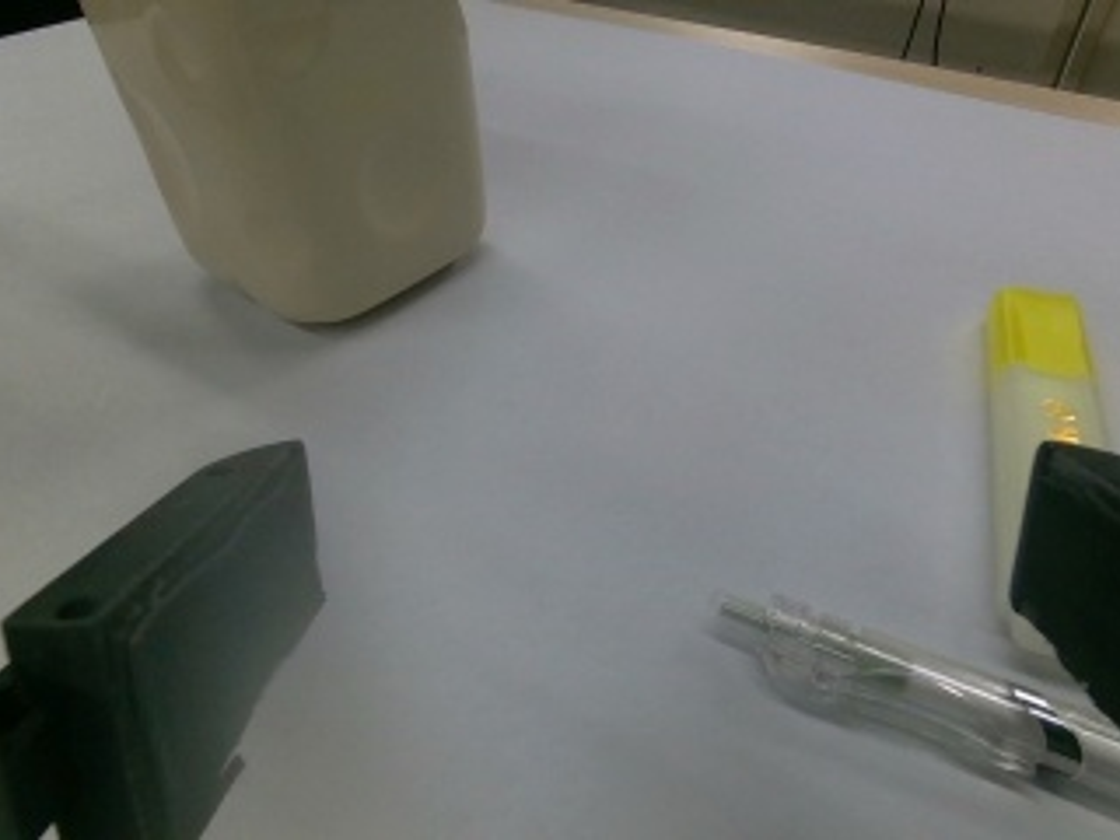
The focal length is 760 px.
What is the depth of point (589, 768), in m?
0.133
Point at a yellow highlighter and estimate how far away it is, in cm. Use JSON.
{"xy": [1041, 386], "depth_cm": 18.7}
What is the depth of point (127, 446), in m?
0.195
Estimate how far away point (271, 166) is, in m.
0.189
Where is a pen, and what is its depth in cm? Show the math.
Location: (855, 673)
Opposite edges: (954, 755), (983, 676)
Span in pixels = sqrt((983 - 954)**2 + (755 - 676)**2) = 84 px
Actual span ~ 1.5 cm
Distance from the camera = focal length * actual span / span in pixels = 760 * 1.5 / 84 = 13.6 cm
